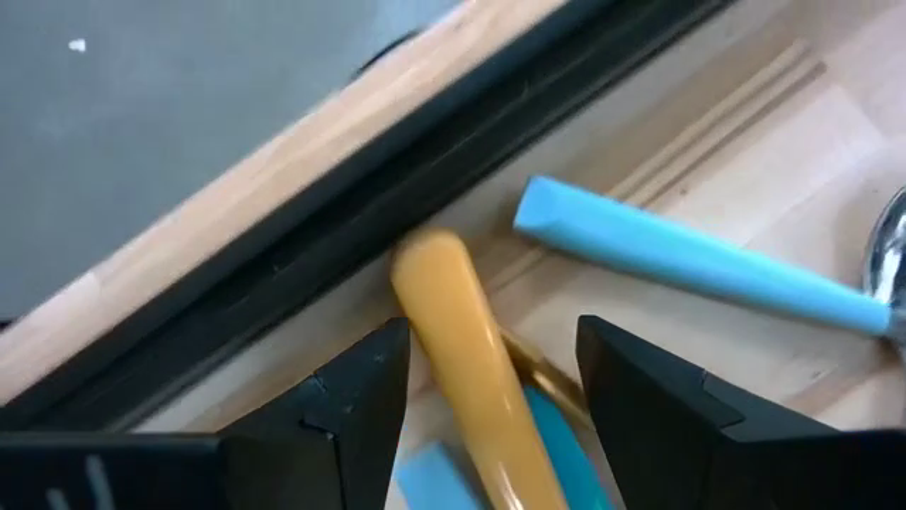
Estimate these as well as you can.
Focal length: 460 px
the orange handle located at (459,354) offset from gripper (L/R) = 0.009 m to the left
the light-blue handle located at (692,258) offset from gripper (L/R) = 0.045 m to the right
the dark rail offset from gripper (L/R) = 0.035 m to the left
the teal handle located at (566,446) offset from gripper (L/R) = 0.016 m to the right
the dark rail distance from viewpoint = 0.111 m
